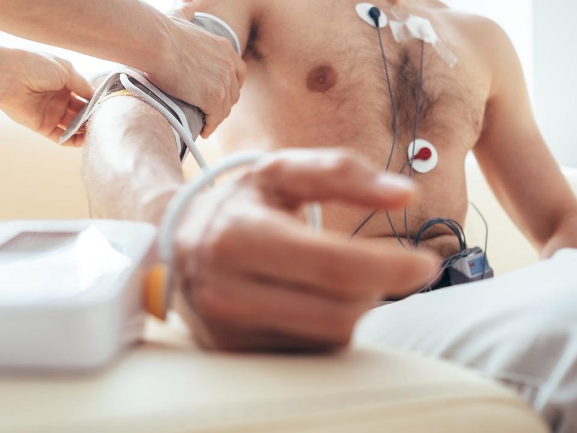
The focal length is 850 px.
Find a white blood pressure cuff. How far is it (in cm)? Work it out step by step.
Location: (155, 95)
Opposite edges: (62, 142), (238, 52)
Span in the image = √((238 − 62)² + (142 − 52)²) = 198 px
Actual span ≈ 24.1 cm
Depth = focal length × actual span ÷ span in the image = 850 × 24.1 ÷ 198 = 103.5 cm
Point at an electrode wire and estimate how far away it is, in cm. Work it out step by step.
Location: (393, 135)
Opposite edges: (377, 18), (397, 240)
Span in the image = √((397 − 377)² + (240 − 18)²) = 223 px
Actual span ≈ 33.0 cm
Depth = focal length × actual span ÷ span in the image = 850 × 33.0 ÷ 223 = 125.8 cm
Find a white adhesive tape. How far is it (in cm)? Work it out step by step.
Location: (419, 32)
Opposite edges: (390, 12), (458, 61)
Span in the image = √((458 − 390)² + (61 − 12)²) = 84 px
Actual span ≈ 13.2 cm
Depth = focal length × actual span ÷ span in the image = 850 × 13.2 ÷ 84 = 133.6 cm
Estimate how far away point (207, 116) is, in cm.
108.8
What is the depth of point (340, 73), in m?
1.260
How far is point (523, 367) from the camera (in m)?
0.732
